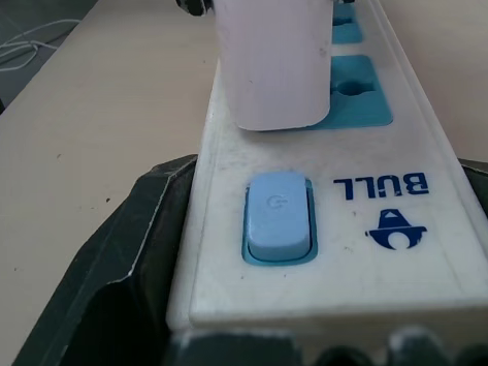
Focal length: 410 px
Prompt: I need the width of the blue switch.
Response: 11 mm

Prompt: So how far away from us is the blue switch in this picture?
Response: 73 mm

